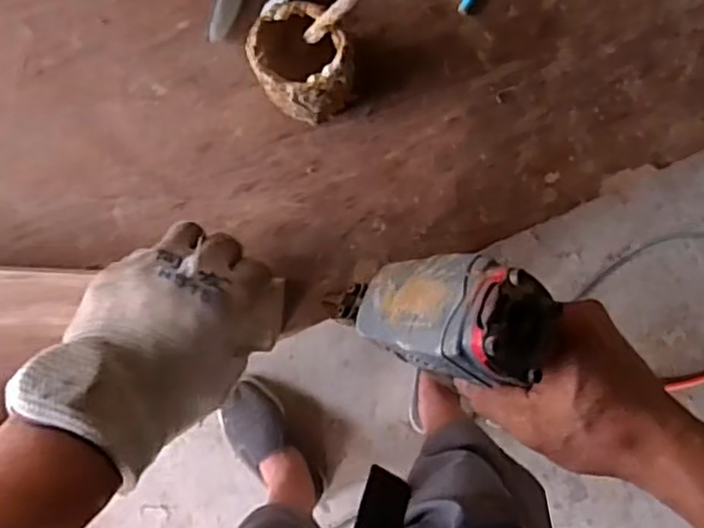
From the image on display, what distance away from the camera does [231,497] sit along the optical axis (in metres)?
1.38

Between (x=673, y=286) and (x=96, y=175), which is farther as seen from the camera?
(x=673, y=286)

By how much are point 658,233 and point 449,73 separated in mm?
1026

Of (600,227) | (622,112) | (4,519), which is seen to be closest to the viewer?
(4,519)

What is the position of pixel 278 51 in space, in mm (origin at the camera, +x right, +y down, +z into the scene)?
(-51, -154, 481)

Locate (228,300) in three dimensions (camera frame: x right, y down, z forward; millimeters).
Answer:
(-68, 19, 407)

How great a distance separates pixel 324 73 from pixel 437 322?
196mm

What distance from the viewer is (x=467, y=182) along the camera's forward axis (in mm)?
536

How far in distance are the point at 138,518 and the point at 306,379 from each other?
410 mm

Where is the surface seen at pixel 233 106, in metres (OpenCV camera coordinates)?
(-0.091, -0.126, 0.538)

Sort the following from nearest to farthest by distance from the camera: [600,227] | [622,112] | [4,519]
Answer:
[4,519] < [622,112] < [600,227]

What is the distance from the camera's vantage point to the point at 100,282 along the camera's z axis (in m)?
0.42

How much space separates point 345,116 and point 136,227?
18.2 centimetres

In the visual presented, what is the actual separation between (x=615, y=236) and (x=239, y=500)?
2.960 feet

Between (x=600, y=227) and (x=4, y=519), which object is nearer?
(x=4, y=519)

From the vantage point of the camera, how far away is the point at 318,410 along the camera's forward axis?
54.33 inches

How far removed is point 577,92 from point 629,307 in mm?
1015

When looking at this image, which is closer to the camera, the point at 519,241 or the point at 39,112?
the point at 39,112

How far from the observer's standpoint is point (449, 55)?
529 mm

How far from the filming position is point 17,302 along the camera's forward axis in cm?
51.0

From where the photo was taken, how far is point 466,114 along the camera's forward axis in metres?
0.53

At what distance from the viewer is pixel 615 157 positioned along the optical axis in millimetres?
525

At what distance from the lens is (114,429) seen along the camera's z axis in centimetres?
36.9
